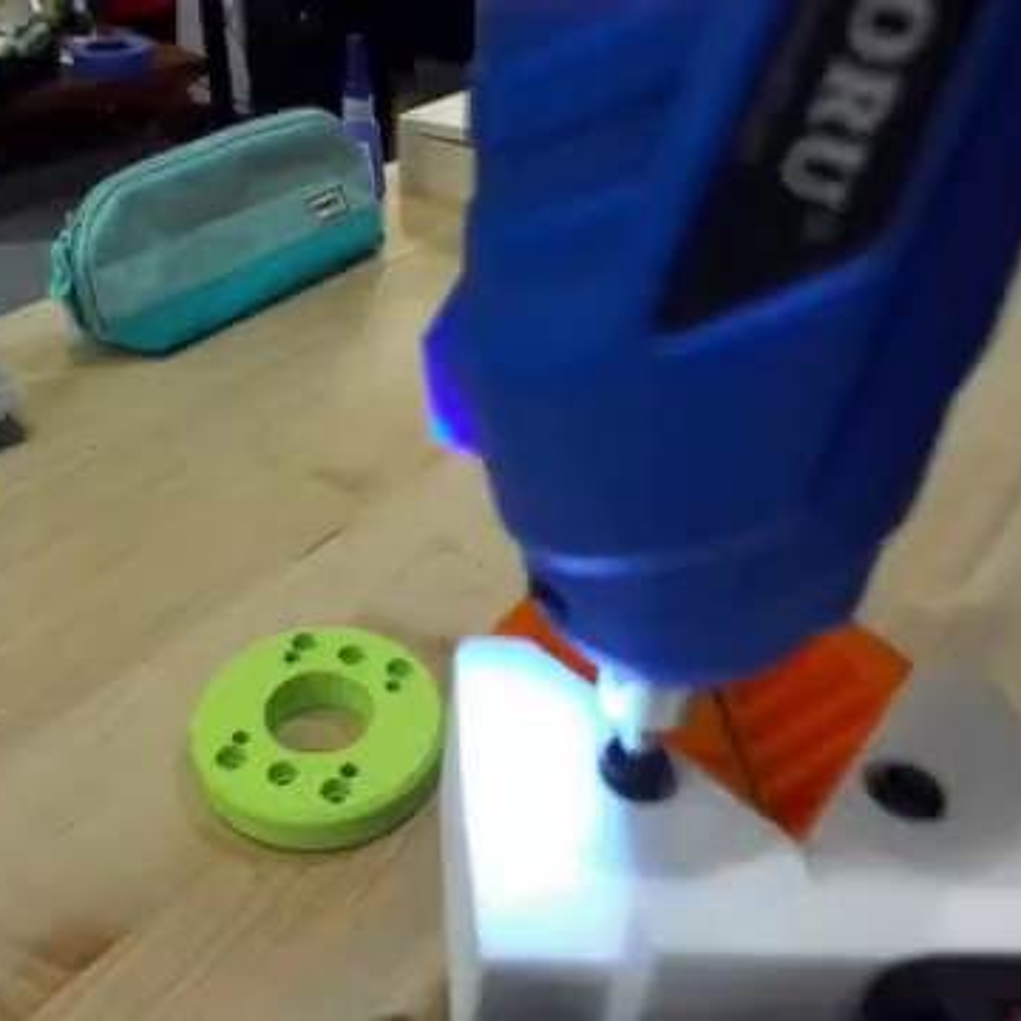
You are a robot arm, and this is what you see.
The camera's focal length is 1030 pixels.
How wide is the teal pouch, for grasping purposes? I need it in m.
0.100
